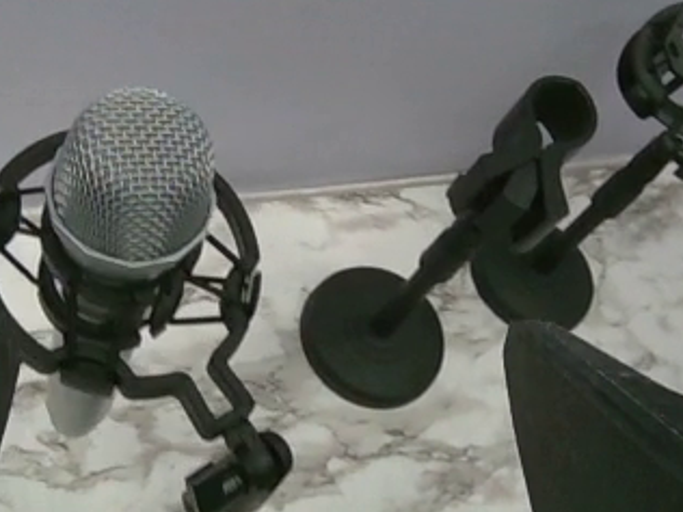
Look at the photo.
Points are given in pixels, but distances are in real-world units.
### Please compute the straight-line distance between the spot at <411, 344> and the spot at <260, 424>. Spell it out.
thirteen centimetres

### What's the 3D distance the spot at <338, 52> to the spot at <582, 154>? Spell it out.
thirty-five centimetres

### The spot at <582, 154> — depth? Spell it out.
eighty-one centimetres

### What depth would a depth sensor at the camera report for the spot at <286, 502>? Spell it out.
fifty-five centimetres

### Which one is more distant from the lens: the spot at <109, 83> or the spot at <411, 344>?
the spot at <411, 344>

